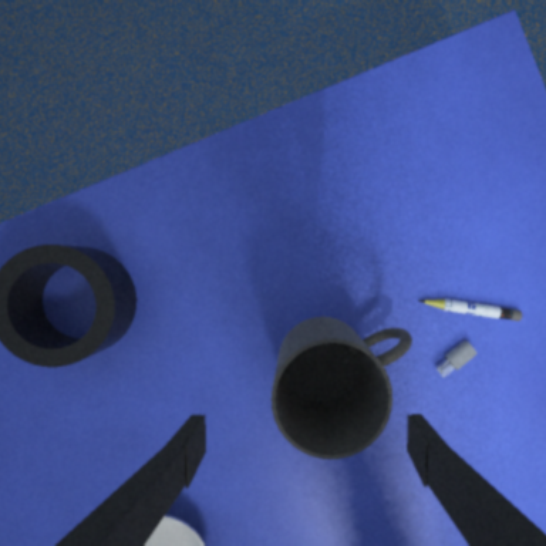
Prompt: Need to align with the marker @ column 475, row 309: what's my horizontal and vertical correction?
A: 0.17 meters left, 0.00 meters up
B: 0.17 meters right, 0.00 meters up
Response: B

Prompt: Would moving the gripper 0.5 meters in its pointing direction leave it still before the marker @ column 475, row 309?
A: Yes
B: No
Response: B

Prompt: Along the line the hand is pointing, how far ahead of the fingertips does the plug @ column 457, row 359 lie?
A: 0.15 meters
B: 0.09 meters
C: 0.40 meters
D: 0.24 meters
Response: D

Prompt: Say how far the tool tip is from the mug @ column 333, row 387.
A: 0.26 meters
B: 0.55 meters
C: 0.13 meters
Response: A

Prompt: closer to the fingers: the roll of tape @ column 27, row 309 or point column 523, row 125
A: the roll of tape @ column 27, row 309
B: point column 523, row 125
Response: A

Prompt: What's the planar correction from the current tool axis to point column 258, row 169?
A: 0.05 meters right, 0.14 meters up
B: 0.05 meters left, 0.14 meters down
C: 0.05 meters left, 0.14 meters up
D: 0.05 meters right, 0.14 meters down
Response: C

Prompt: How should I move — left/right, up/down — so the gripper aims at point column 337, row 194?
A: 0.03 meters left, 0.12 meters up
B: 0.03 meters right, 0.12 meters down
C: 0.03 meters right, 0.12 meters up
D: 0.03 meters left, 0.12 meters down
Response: C

